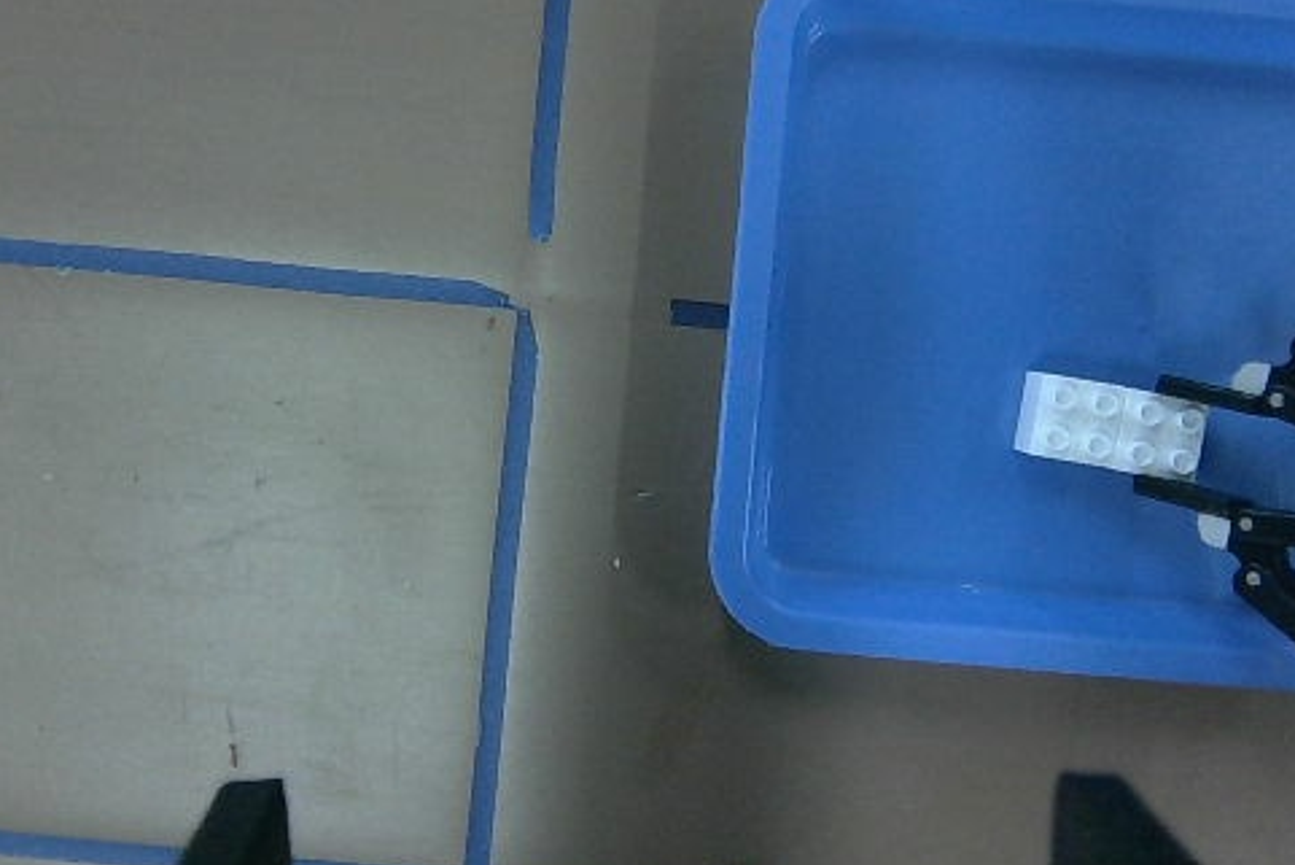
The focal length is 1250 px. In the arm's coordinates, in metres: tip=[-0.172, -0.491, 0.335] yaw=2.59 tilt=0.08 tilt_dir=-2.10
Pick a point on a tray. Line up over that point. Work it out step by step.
Tray: pixel (1097, 173)
Spot straight below the gripper: (614, 458)
Offset right in the picture ≈ 0.194 m
Offset up in the picture ≈ 0.111 m
Picture right, in the arm's axes = (cos(yaw), sin(yaw)) = (cos(2.59), sin(2.59)) = (-0.852, 0.524)
Picture up, in the arm's axes = (-sin(yaw), cos(yaw)) = (-0.524, -0.852)
Move = offset right × picture right + offset up × picture up = 0.194 × (-0.852, 0.524) + 0.111 × (-0.524, -0.852) = (-0.223, 0.007) m
Target = tip + move = (-0.172, -0.491) + (-0.223, 0.007) = (-0.395, -0.484) m
Distance to move = √((-0.223)² + 0.007²) = 0.223 m
Already lined up (within 0.02 m)? 0.223 ≥ 0.02, so no
